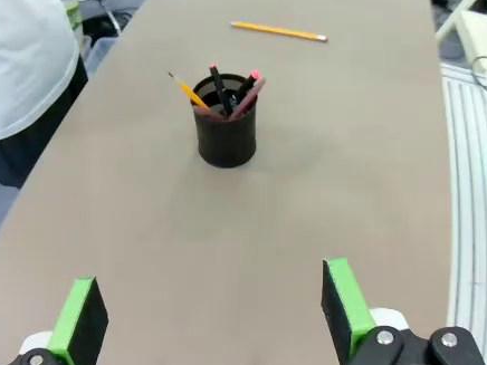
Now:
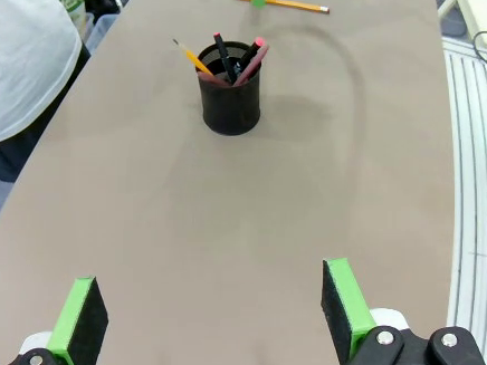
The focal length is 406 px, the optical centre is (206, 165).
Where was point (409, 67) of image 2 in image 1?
[407, 96]
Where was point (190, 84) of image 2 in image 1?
[186, 115]
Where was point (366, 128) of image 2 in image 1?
[363, 160]
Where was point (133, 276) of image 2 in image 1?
[126, 310]
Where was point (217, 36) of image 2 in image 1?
[213, 68]
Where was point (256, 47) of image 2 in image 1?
[252, 80]
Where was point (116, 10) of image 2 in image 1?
[114, 33]
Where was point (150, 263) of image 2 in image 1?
[143, 298]
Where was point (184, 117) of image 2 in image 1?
[180, 149]
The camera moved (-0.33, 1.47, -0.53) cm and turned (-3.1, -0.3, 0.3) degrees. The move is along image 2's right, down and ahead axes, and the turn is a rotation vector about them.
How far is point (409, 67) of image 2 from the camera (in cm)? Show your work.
Same point in image 1: (407, 96)
Lens distortion: too large to triangulate
Estimated depth ≈ 60.3 cm
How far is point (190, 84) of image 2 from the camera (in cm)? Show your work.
Same point in image 1: (186, 115)
Lens distortion: small
With the camera's turn undone = (186, 115) rotated by (3.1, 0.3, -0.3) degrees = (188, 93)
Disparity in y = 93 − 84 = 9 px, too small to triangulate
Estimated depth ≈ 61.7 cm
